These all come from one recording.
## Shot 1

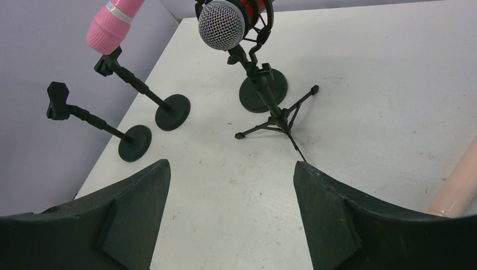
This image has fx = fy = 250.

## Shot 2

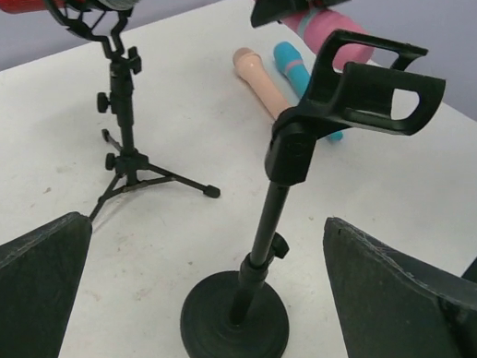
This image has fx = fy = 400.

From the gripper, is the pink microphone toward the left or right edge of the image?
right
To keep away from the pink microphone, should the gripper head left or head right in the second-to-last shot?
right
